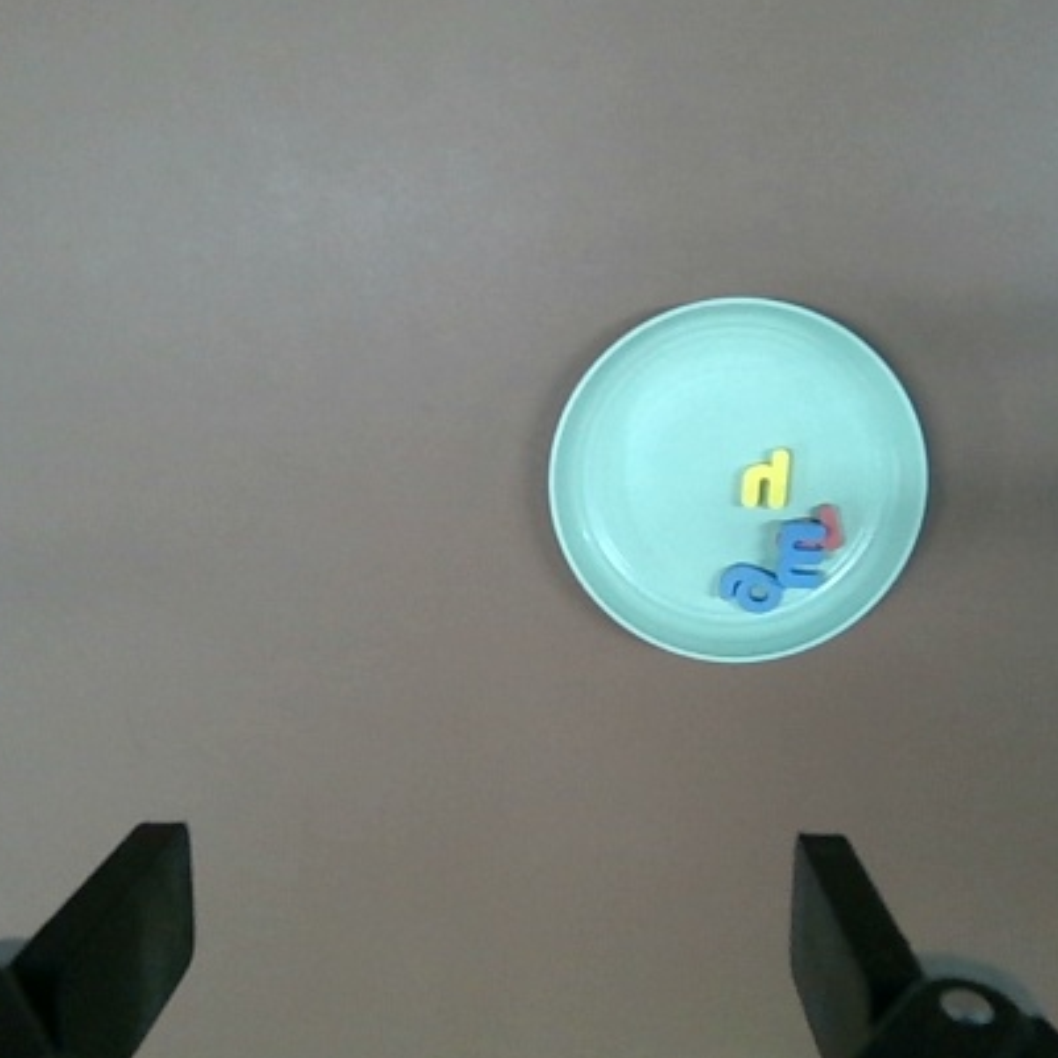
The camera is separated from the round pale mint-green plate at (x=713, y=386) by 56 centimeters.
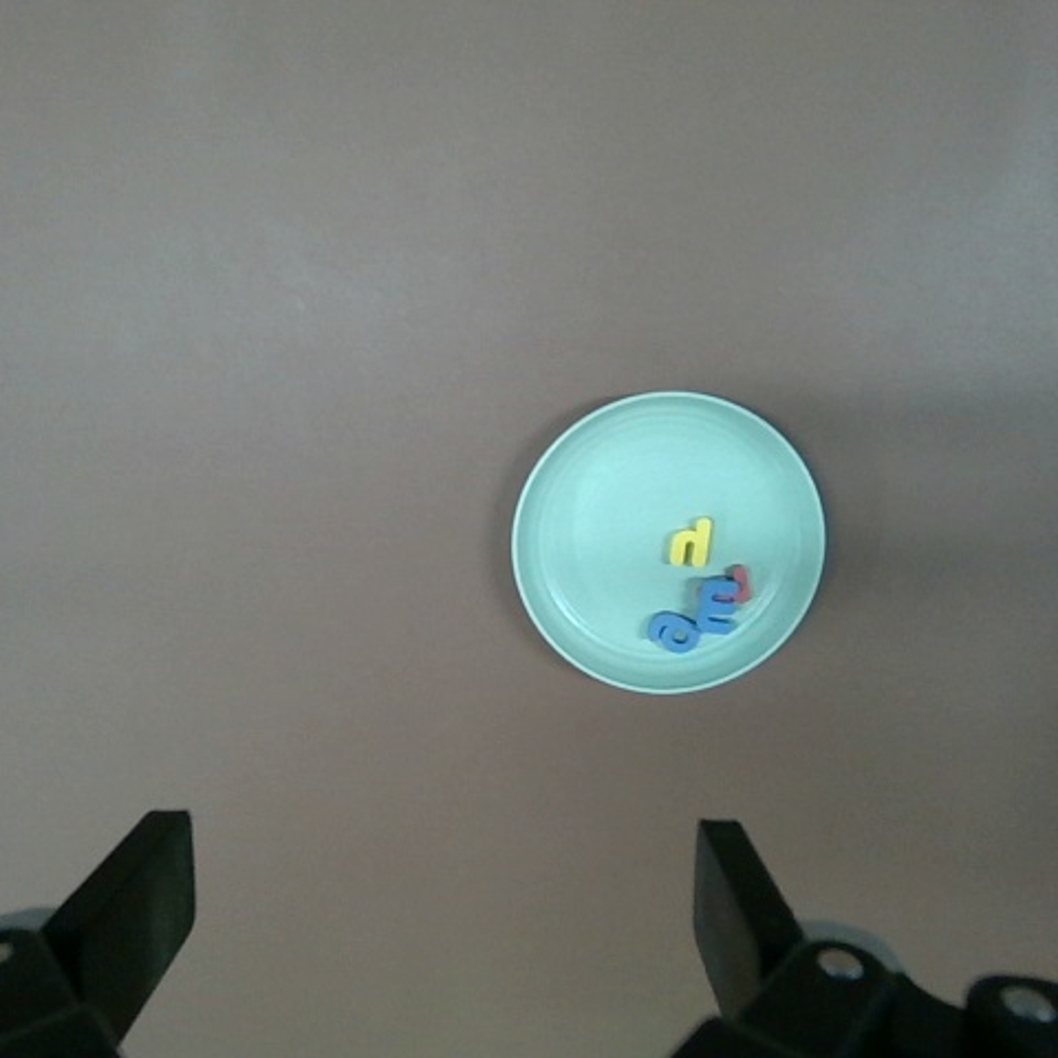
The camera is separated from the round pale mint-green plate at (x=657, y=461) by 56 centimeters.
